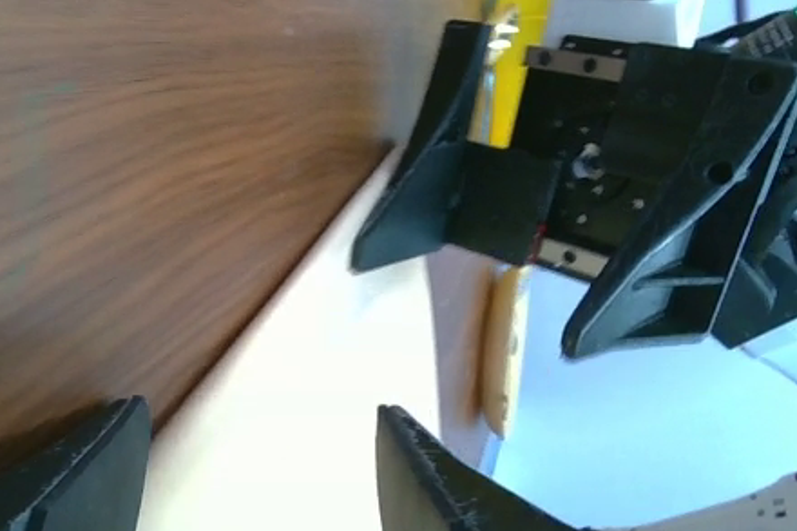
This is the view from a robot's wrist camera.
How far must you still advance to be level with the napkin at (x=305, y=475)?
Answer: 4.2 centimetres.
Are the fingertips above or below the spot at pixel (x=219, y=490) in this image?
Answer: In the image, the fingertips are above the spot at pixel (x=219, y=490).
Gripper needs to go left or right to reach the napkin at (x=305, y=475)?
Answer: From what I can see, right.
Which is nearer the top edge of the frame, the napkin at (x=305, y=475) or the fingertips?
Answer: The fingertips are nearer the top of the frame than the napkin at (x=305, y=475).
